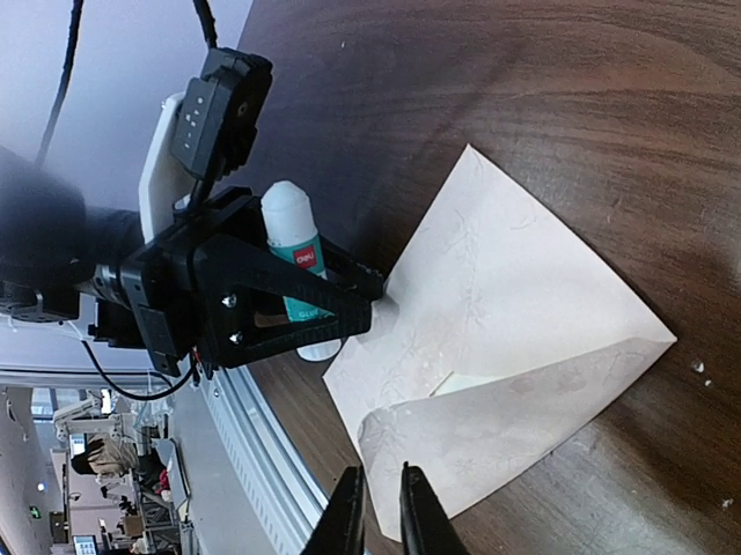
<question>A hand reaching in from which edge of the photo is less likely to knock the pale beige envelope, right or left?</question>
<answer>left</answer>
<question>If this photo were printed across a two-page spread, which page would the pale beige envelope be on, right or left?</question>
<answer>right</answer>
